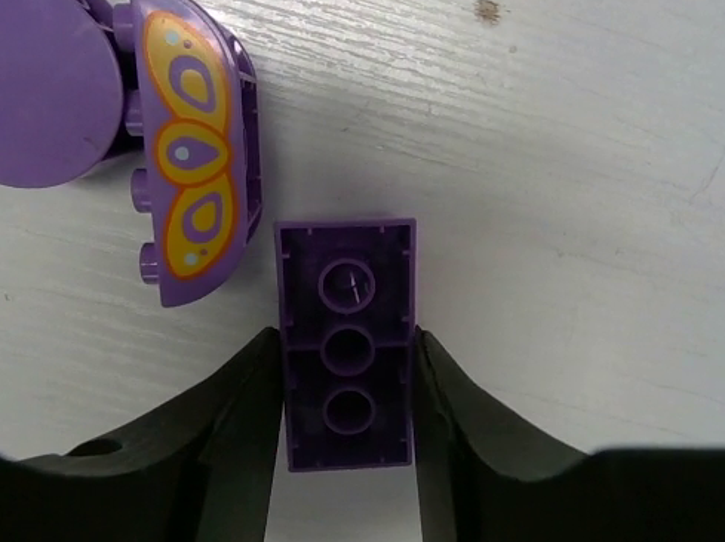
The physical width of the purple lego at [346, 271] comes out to 1.2 inches.
